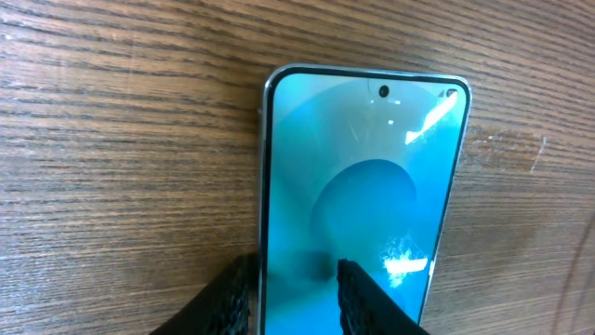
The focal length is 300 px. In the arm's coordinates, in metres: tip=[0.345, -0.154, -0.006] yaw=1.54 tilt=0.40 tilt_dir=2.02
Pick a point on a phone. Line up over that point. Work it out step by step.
Phone: at (363, 127)
Where the gripper would land: (294, 273)
Error right in the image ≈ 0.021 m
Error up in the image ≈ 0.047 m
Image right, in the arm's axes = (cos(yaw), sin(yaw)) = (cos(1.54), sin(1.54)) = (0.031, 1.000)
Image up, in the arm's axes = (-sin(yaw), cos(yaw)) = (-1.000, 0.031)
Move = error right × image right + error up × image up = 0.021 × (0.031, 1.000) + 0.047 × (-1.000, 0.031) = (-0.046, 0.022) m
Target = tip + move = (0.345, -0.154) + (-0.046, 0.022) = (0.299, -0.132) m
Length of the move = √((-0.046)² + 0.022²) = 0.051 m
Lined up before moving (within 0.02 m)? 0.051 ≥ 0.02, so no
